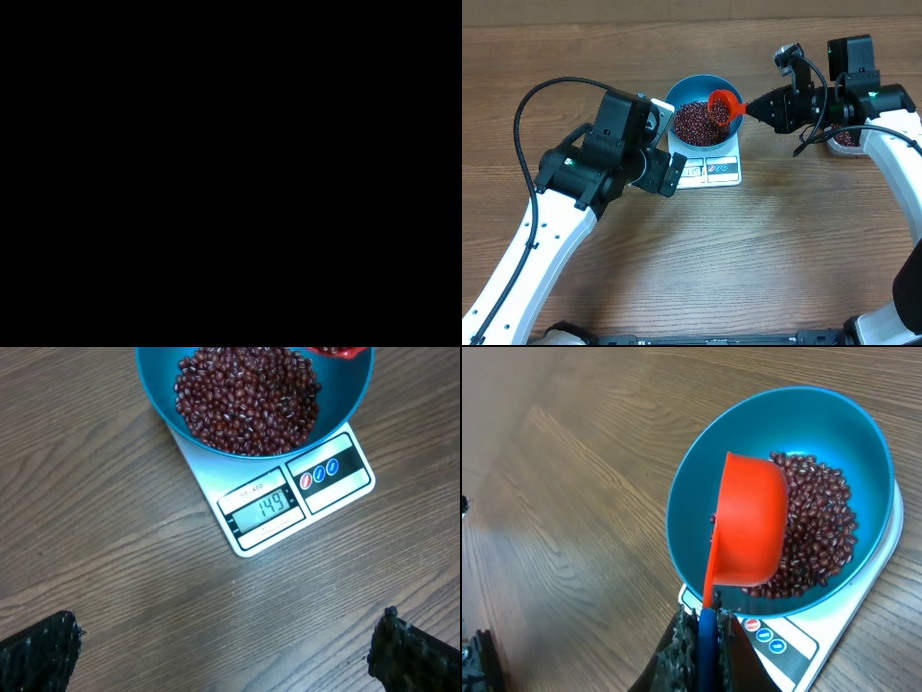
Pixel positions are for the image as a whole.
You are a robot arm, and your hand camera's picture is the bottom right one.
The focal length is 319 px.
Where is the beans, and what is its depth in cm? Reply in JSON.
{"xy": [821, 526], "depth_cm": 24.2}
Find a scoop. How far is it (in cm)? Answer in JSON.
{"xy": [746, 526], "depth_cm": 13.5}
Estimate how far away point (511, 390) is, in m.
0.761
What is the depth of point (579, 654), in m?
0.417
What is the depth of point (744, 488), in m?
0.138
